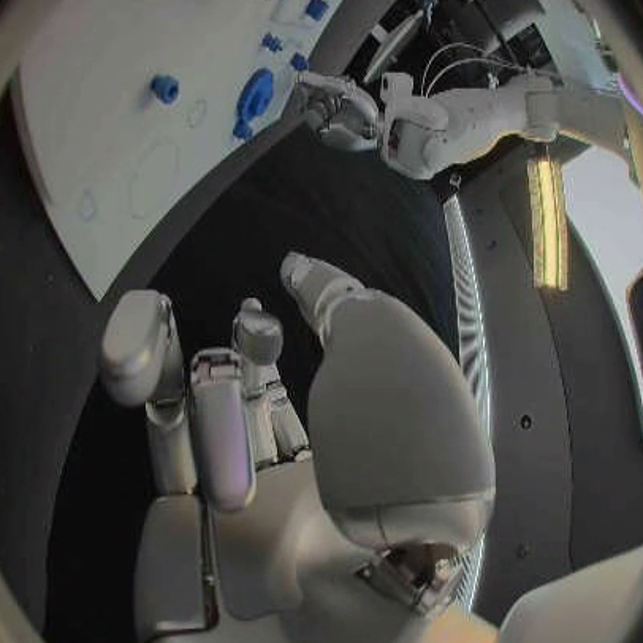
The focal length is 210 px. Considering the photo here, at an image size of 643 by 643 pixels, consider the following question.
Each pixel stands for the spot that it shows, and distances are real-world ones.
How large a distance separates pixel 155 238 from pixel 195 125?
12.5 centimetres

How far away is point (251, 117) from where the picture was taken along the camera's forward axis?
0.219 metres

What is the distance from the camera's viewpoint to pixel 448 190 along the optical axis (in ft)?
7.978

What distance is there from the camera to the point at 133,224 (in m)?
0.144

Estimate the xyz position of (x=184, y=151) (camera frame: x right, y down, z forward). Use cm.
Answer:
(-13.4, -13.7, 16.0)

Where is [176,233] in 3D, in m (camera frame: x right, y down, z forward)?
(-0.211, -0.106, 0.261)

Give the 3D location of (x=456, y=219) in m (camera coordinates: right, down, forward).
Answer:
(1.669, -1.026, 2.231)

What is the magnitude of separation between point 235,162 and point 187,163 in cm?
16.4

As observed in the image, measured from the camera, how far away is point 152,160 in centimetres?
12.4

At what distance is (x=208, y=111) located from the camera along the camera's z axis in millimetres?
154

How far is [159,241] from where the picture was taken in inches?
8.76

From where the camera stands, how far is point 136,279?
20.5 centimetres

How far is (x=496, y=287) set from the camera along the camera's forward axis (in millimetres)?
1476

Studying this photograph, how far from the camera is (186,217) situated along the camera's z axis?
266 millimetres
